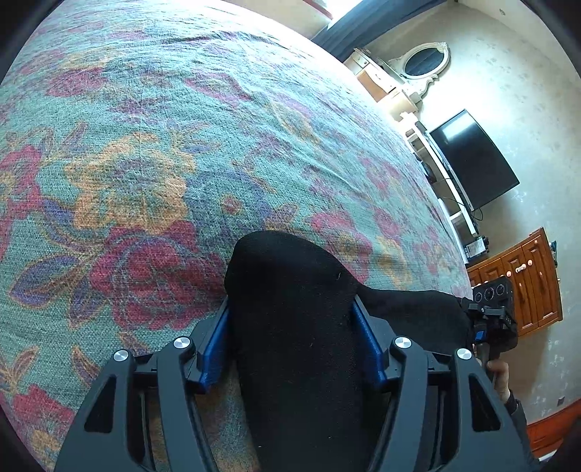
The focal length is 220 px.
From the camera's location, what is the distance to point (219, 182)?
0.131 metres

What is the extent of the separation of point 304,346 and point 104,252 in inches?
3.96

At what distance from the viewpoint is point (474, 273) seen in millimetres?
1131

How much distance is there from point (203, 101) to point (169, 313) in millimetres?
175

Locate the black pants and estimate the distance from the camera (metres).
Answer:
[291, 327], 0.092 metres

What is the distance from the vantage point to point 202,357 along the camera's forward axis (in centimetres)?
6.6

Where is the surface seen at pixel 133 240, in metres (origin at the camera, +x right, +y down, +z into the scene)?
(-0.074, -0.001, 0.085)

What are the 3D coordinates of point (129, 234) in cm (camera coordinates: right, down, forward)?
(-7.7, -0.4, 8.5)

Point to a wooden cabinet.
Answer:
(523,283)

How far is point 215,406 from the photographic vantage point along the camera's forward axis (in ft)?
0.248

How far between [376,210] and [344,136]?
0.140m

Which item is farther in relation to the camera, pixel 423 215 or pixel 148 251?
pixel 423 215

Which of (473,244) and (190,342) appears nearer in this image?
(190,342)

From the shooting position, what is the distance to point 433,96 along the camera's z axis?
163.8 centimetres

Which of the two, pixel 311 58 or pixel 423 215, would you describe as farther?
pixel 311 58

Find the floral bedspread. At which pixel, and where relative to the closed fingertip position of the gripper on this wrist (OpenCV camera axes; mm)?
(145, 163), offset (-84, -80, -28)

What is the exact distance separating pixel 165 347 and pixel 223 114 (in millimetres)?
181

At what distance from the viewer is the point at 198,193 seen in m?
0.118

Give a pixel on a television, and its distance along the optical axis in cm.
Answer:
(472, 160), 126.4 cm

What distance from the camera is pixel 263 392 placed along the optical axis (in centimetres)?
7.7

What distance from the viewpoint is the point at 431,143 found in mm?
1578

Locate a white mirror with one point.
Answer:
(421,65)
